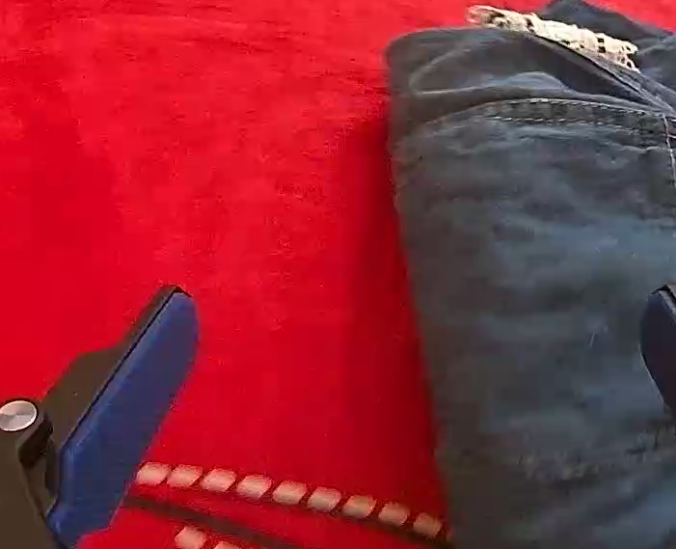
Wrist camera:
At what distance from the camera does the surface at (667,312) appear, in m?
0.098 m.
Okay, the surface at (563,365) versus the surface at (69,282): which one's closer to the camera?
The surface at (563,365).
Which has the larger distance to the camera, the surface at (319,133) or the surface at (222,310)?
The surface at (319,133).
Judging from the image, how far is the surface at (222,310) from the surface at (319,133), in m?
0.069 m.
How far does the surface at (309,215) lie from the point of view of this shot, in m?
0.181 m.
i need the depth for the surface at (450,69)
(Unit: m)
0.166 m.
